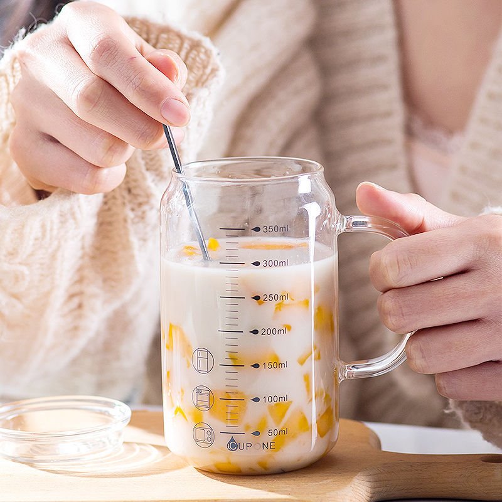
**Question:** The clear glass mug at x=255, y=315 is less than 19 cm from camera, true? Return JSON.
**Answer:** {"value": false}

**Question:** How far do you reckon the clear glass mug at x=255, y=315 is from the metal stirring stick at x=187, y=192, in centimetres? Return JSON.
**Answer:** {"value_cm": 5.6}

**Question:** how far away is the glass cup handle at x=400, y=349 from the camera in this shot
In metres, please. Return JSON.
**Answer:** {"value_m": 0.456}

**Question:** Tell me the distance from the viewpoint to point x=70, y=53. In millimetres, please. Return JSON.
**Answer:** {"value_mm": 454}

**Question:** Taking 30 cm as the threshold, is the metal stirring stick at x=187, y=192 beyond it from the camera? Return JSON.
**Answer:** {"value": true}

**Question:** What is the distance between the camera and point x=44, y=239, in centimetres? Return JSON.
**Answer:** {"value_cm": 51.9}

